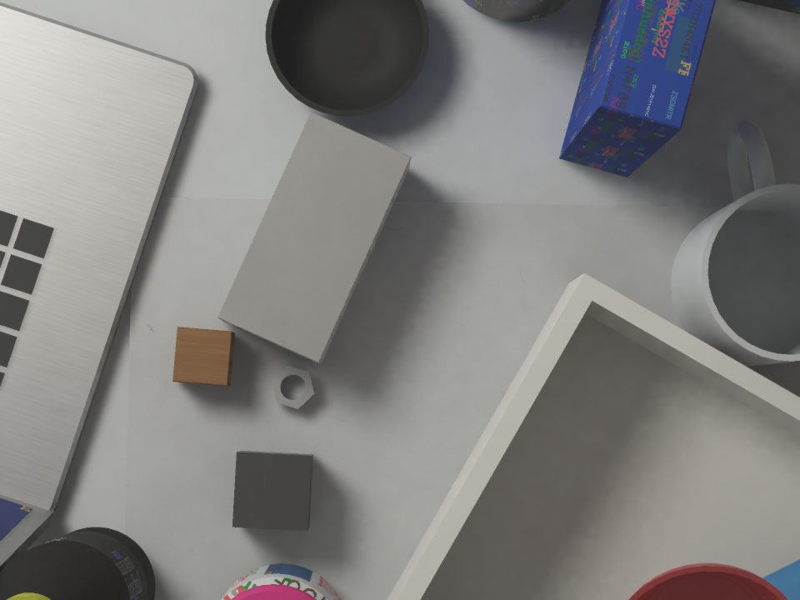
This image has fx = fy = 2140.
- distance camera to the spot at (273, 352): 1077 millimetres.
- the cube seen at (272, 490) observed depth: 1037 millimetres.
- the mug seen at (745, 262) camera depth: 1080 millimetres.
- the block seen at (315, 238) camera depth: 1032 millimetres.
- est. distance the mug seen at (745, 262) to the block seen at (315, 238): 220 millimetres.
